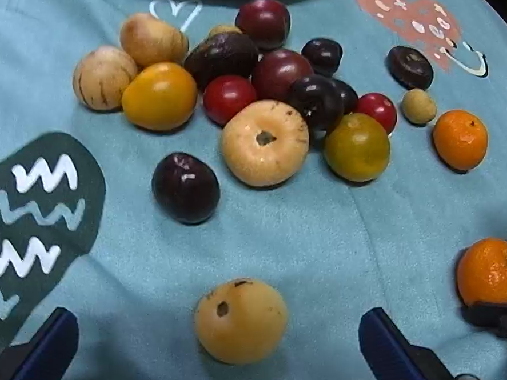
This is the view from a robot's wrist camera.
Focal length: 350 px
[request] Is the dark plum at x=186, y=187 narrow enough to fit in a gripper that opens to 2 cm? Return a boolean.
[reply] False
[request] Answer up or down. In the frame, which way is the teal cloth at x=274, y=236 from the yellow-tan fruit at x=240, y=322?
[reply] up
[request] Hey, quick question: would the yellow-tan fruit at x=240, y=322 be too wide for the gripper if the fingers open to 7 cm? Return a boolean.
[reply] False
[request] Seen from the wrist camera, is moving the dark plum at x=186, y=187 toward the teal cloth at x=274, y=236 a move to the right or to the left?
[reply] right
